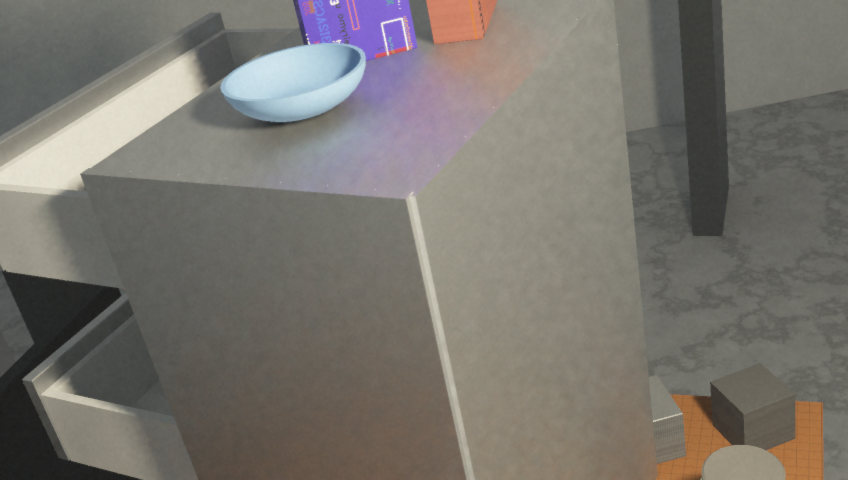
the cube at pixel (x=753, y=408) camera range (millimetres): 1004
the bowl at pixel (x=295, y=79) ↔ pixel (x=42, y=105) distance (millimetres): 2785
pixel (x=431, y=8) depth from viewpoint (millimetres): 732
lens-to-bowl at pixel (x=295, y=79) distance (millimetres): 711
distance camera to pixel (x=732, y=86) (millimetres): 3376
pixel (x=654, y=461) depth from viewpoint (millimetres): 1015
pixel (x=625, y=454) depth (millimetres): 925
range to pixel (x=630, y=104) (millimetres): 3382
